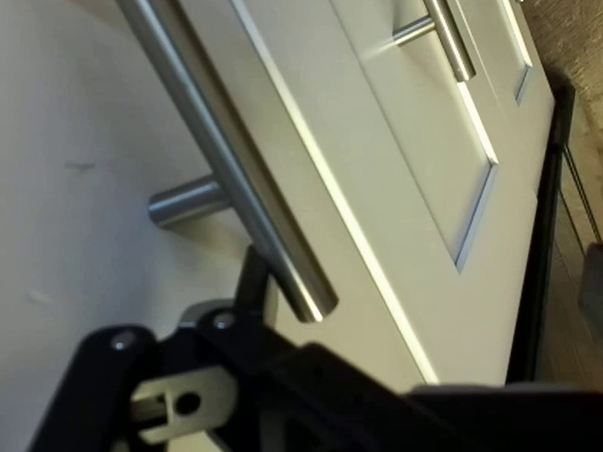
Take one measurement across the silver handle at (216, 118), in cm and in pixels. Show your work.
True span ≈ 1.2 cm
Endpoints: (191, 133), (235, 108)
Span in the image = √((235 − 191)² + (133 − 108)²) = 51 px
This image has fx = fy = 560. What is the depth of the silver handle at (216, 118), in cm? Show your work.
Depth = focal length × true span / span in the image = 560 × 1.2 / 51 = 13.2 cm
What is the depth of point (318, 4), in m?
0.276
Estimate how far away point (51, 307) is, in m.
0.121
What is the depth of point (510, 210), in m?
0.453
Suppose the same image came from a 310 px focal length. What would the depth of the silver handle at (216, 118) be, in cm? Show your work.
Depth = focal length × true span / span in the image = 310 × 1.2 / 51 = 7.3 cm
